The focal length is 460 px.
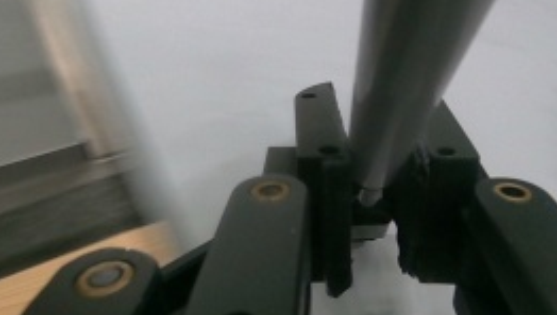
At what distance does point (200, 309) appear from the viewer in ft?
0.19

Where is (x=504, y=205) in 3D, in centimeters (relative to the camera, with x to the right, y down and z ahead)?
(3.8, 0.8, 7.2)

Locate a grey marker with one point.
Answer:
(426, 30)

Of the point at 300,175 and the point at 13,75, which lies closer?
the point at 300,175

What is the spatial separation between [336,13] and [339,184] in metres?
0.08

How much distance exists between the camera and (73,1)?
4.80 inches

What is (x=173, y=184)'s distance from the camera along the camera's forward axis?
113mm

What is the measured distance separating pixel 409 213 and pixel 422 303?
0.143 ft

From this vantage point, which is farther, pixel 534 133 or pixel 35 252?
pixel 35 252

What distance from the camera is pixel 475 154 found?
0.08m

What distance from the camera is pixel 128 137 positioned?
114mm

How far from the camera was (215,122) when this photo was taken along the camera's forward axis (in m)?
0.12

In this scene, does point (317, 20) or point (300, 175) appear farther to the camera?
point (317, 20)

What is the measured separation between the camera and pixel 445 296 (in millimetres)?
121

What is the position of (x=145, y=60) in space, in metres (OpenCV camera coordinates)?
(-0.033, -0.024, 0.122)

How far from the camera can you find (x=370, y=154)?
8.2 centimetres

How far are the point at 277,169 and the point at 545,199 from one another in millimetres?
50
